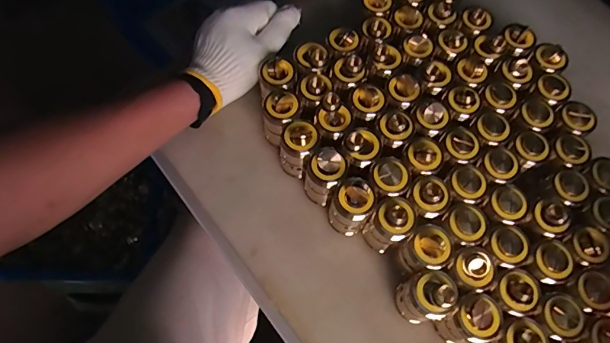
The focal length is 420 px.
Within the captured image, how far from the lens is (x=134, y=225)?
82.0 centimetres

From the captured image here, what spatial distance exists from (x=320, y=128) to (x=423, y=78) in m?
0.125

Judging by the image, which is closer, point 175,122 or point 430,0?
point 175,122

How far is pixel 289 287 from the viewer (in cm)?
40.6

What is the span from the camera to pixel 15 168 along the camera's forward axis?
0.295 metres

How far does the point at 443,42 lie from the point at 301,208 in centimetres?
23.4

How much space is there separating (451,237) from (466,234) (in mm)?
14

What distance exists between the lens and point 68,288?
832 millimetres

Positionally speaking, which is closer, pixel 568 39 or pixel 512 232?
pixel 512 232

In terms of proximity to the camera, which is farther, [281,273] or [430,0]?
[430,0]

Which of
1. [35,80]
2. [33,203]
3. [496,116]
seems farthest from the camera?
[35,80]

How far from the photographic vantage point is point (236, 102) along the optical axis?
46.2cm

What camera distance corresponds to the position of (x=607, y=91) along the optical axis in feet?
1.629

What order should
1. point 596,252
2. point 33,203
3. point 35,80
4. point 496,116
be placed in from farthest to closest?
point 35,80
point 496,116
point 596,252
point 33,203

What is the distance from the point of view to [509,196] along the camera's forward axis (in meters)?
0.381

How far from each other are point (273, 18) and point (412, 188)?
236mm

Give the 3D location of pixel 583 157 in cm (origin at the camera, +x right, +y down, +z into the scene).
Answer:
(26.8, -1.4, 40.4)

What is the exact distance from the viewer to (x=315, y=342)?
389mm

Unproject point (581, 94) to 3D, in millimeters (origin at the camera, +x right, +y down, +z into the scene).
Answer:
(326, -91, 495)

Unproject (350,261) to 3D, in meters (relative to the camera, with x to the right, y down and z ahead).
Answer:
(0.045, 0.089, 0.413)

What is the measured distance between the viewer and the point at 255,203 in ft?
1.434

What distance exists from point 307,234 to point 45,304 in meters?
0.918

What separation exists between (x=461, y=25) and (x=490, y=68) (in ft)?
0.203
